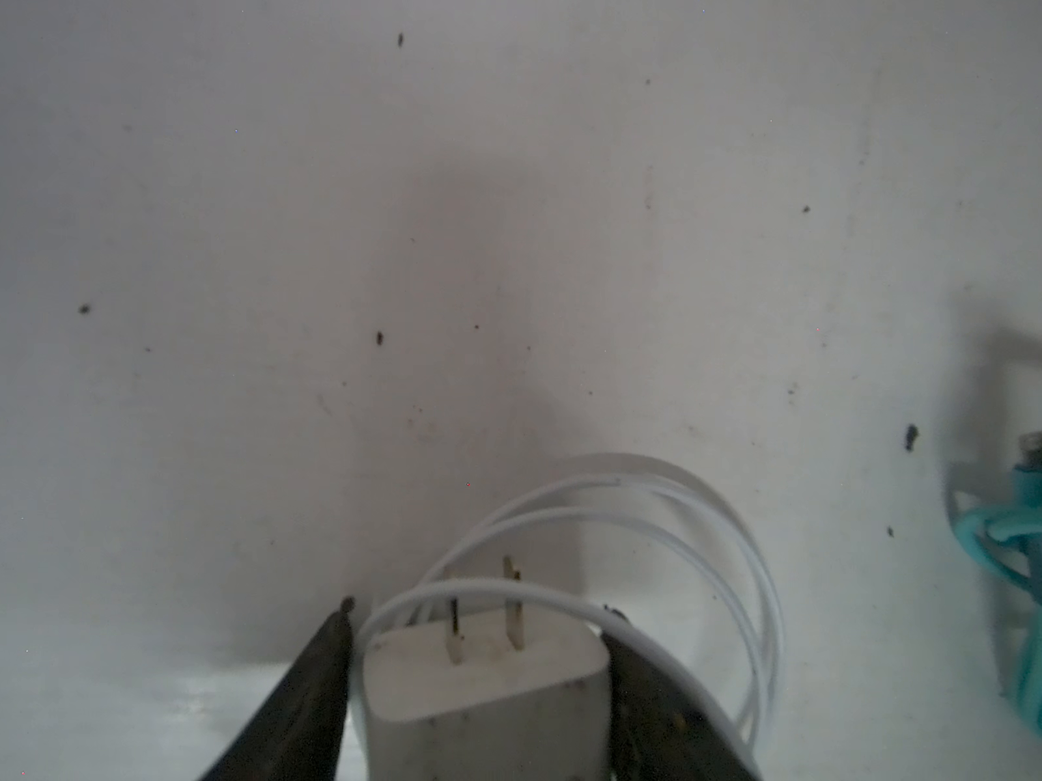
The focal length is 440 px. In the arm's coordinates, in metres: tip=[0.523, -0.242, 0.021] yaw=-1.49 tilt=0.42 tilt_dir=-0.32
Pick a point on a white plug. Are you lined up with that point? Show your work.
White plug: pixel (503, 717)
Going straight down, the gripper lands at: (469, 634)
Gap right in the image ≈ 0.001 m
Gap up in the image ≈ 0.004 m
Image right, in the arm's axes = (cos(yaw), sin(yaw)) = (cos(-1.49), sin(-1.49)) = (0.081, -0.997)
Image up, in the arm's axes = (-sin(yaw), cos(yaw)) = (0.997, 0.081)
Move = gap right * image right + gap up * image up = 0.001 * (0.081, -0.997) + 0.004 * (0.997, 0.081) = (0.004, -0.001) m
Goal = tip + move = (0.523, -0.242) + (0.004, -0.001) = (0.527, -0.243) m
Distance to move = sqrt(0.004^2 + (-0.001)^2) = 0.004 m
Lined up (within 0.02 m)? 0.004 < 0.02, so yes
